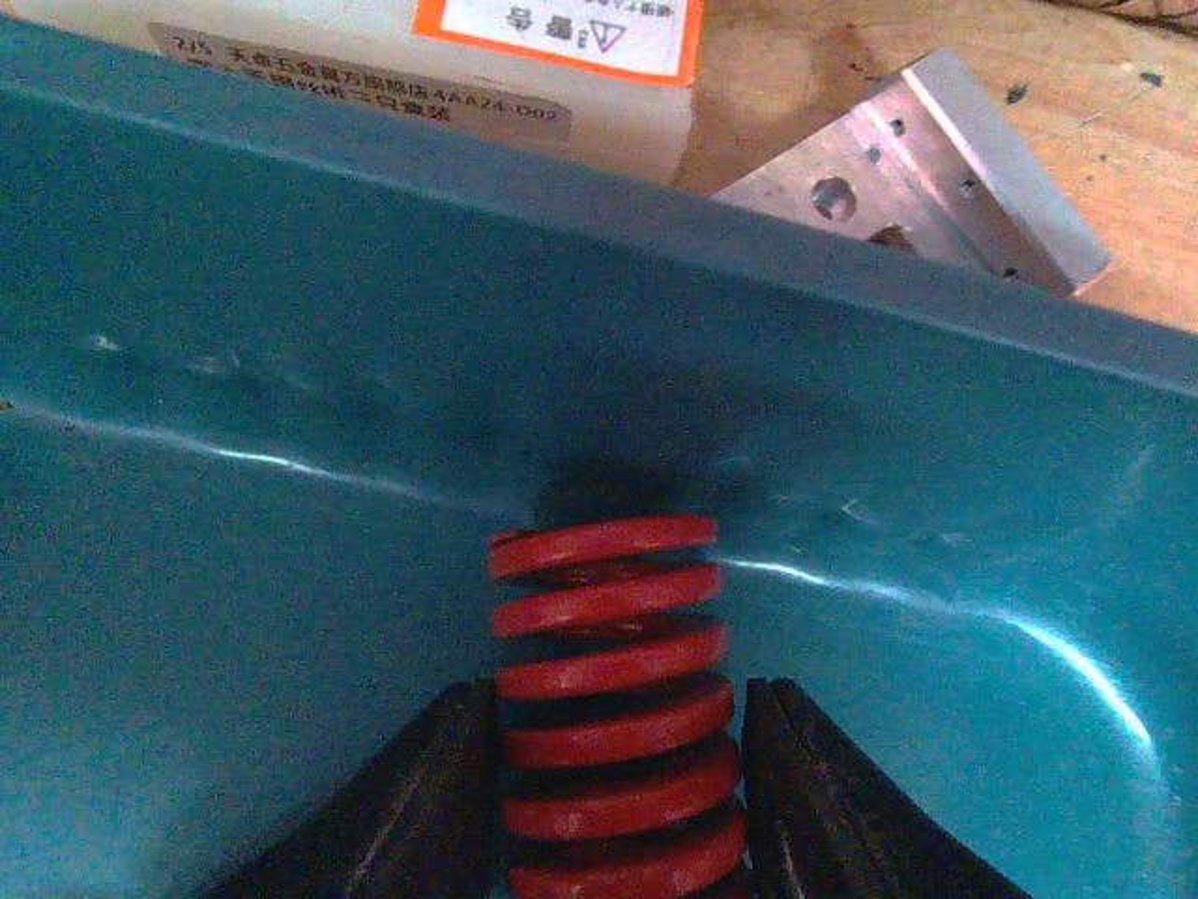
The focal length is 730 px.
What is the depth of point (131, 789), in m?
0.09
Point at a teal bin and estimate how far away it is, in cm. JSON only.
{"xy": [322, 345], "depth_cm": 7.4}
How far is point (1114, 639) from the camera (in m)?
0.11
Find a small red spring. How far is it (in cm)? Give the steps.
Location: (622, 806)
Opposite edges: (533, 719), (733, 705)
Size in the image = √((733 − 533)² + (719 − 705)²) = 200 px
Actual size ≈ 2.3 cm
Depth = focal length × actual size ÷ size in the image = 730 × 2.3 ÷ 200 = 8.4 cm
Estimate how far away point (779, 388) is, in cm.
6.6
